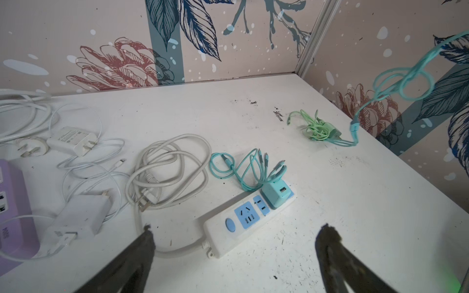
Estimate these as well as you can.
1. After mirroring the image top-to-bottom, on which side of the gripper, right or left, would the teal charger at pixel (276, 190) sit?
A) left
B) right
B
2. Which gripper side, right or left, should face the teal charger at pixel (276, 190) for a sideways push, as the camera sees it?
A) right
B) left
A
